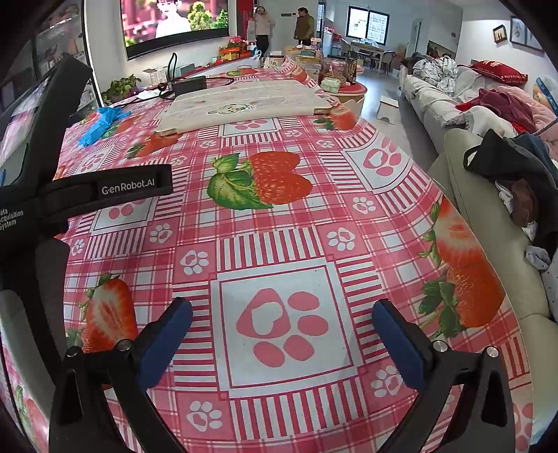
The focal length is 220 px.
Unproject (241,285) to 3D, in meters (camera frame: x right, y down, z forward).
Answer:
(-0.022, 0.027, 0.121)

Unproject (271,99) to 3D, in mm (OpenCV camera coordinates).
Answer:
(-14, -207, 272)

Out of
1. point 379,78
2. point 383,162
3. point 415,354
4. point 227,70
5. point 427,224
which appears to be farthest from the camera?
point 379,78

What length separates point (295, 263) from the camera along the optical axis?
0.423ft

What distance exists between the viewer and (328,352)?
99 millimetres

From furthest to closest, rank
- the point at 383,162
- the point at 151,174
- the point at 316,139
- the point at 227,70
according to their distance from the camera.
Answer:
the point at 227,70, the point at 316,139, the point at 383,162, the point at 151,174

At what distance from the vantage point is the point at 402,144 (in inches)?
53.35

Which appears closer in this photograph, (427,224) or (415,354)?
(415,354)

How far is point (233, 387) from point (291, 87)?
418mm

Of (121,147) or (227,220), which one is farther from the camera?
(121,147)

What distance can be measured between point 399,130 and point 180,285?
2.01m

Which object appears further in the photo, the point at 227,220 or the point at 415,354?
the point at 227,220

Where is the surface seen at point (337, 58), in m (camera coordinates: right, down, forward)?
(0.343, -1.092, 0.929)

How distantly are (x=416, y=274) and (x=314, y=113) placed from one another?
0.24m

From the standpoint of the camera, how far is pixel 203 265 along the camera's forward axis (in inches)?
5.05

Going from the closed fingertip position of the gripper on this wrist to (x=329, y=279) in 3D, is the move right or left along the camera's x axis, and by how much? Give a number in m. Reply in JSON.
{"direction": "right", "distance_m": 0.027}

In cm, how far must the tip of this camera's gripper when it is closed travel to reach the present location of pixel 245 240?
4.4

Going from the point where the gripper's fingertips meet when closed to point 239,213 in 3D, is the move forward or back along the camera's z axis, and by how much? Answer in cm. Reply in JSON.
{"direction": "forward", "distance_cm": 2.3}

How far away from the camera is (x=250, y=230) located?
14.3 centimetres

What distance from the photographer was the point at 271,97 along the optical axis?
281mm

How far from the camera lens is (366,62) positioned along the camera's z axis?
3.59 meters

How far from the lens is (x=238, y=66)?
238.1 cm

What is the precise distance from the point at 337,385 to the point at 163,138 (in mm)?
311

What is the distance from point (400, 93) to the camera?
232.3 cm

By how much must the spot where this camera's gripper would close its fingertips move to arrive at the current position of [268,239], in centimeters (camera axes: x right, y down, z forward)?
(-0.9, -3.6, 1.0)

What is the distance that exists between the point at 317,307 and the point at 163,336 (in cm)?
8.0

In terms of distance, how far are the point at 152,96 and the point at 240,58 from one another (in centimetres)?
315.6
